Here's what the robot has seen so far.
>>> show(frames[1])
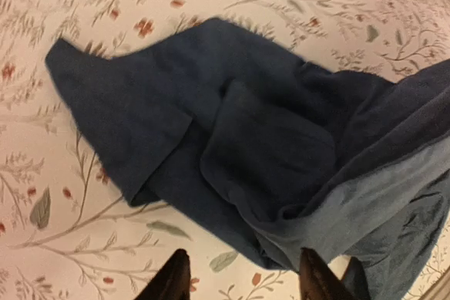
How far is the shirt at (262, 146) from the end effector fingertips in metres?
0.107
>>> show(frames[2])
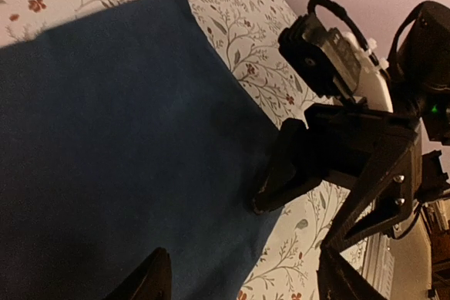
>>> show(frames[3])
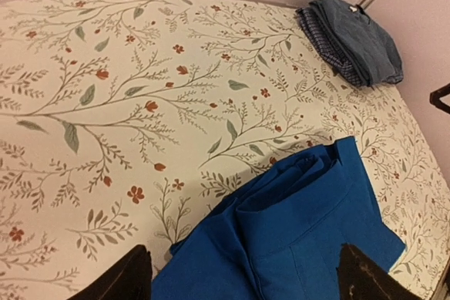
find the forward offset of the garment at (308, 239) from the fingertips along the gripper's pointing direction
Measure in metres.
0.104
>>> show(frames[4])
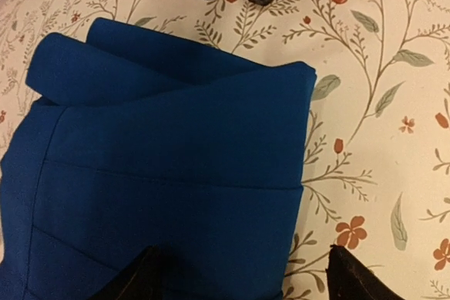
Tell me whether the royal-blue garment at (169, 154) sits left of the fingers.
yes
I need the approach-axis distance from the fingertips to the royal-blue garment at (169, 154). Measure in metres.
0.030
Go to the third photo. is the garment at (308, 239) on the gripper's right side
yes
